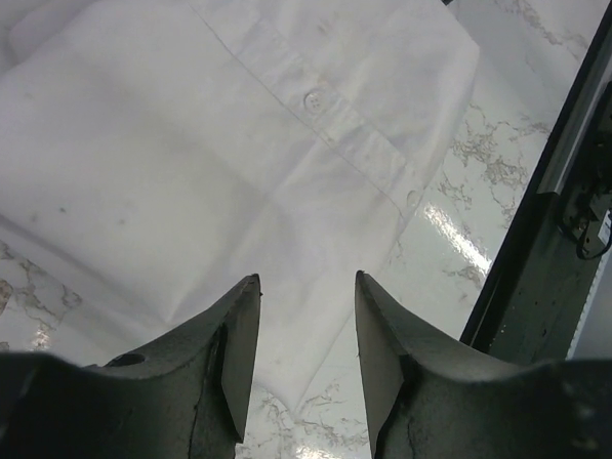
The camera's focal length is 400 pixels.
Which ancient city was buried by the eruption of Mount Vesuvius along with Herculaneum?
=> Pompeii was buried along with Herculaneum in AD 79.
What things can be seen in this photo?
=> A white buttoned garment, a marble-patterned surface, a long black rail and two black gripper fingers are in view.
Given the spot at pixel (123, 110) and the black rail seen at (551, 243), return the one farther from the camera.
=> the black rail seen at (551, 243)
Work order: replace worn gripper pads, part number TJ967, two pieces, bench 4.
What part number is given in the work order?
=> TJ967
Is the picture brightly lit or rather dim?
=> Rather dim
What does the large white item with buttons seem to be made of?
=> It seems to be made of soft woven fabric.
